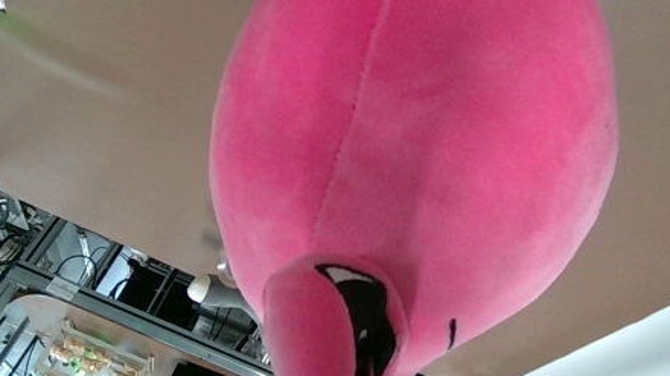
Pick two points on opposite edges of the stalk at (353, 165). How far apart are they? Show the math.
Real size ≈ 13.0 cm
Endpoints: (230, 58), (519, 310)
Size in pixels = √((519 − 230)² + (310 − 58)²) = 383 px
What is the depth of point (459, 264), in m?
0.17
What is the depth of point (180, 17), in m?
0.66
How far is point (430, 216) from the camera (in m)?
0.17
